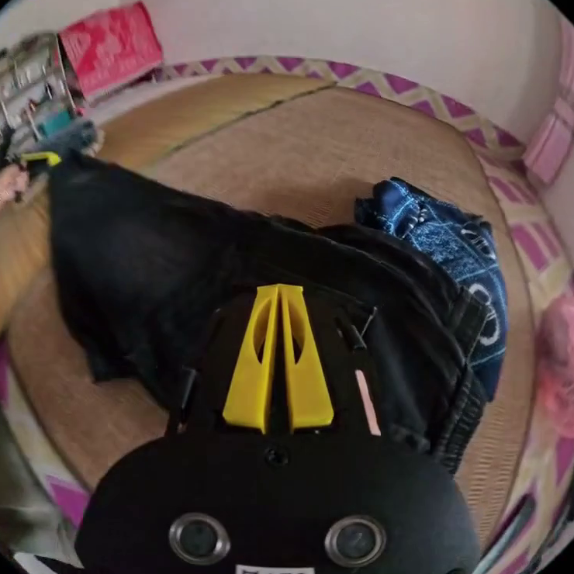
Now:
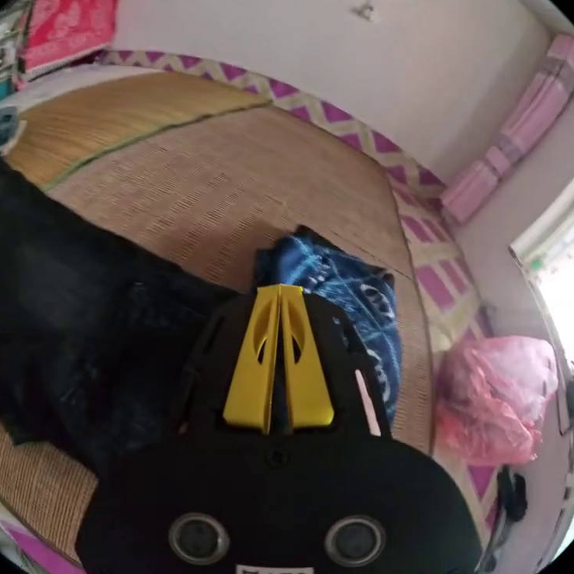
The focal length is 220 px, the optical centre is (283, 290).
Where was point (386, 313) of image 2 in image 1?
[489, 255]
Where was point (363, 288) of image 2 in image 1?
[462, 232]
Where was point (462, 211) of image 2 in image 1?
[546, 171]
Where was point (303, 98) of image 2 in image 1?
[365, 74]
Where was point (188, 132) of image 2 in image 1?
[266, 115]
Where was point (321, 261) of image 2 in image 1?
[419, 205]
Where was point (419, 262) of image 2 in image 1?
[512, 220]
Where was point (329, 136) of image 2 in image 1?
[400, 107]
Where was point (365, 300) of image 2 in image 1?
[467, 241]
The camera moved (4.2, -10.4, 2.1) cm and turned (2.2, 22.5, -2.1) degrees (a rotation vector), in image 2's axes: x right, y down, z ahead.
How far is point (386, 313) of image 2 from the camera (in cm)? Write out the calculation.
Same point in image 1: (489, 255)
Lens distortion: too large to triangulate
Estimated depth ≈ 49.3 cm
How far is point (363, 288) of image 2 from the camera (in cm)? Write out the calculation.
Same point in image 1: (462, 232)
Lens distortion: too large to triangulate
Estimated depth ≈ 54.3 cm
